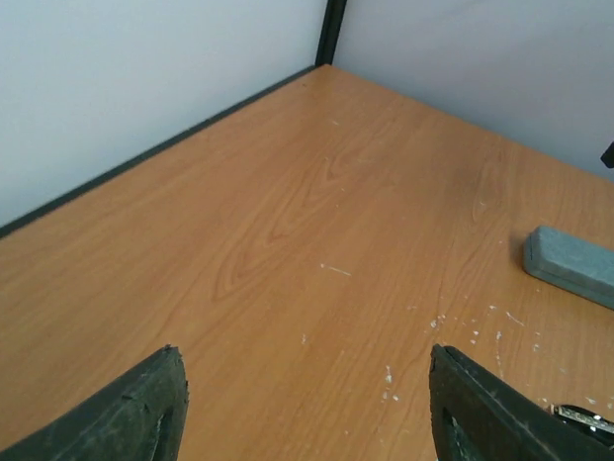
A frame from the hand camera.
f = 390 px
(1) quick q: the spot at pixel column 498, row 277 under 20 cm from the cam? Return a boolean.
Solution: False
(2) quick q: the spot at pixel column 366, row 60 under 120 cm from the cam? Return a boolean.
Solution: True
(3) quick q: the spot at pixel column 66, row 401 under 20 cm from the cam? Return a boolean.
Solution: False
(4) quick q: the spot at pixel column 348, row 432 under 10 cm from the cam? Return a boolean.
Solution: False
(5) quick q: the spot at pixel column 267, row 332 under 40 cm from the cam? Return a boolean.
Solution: True
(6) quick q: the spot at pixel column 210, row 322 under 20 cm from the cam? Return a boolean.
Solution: False
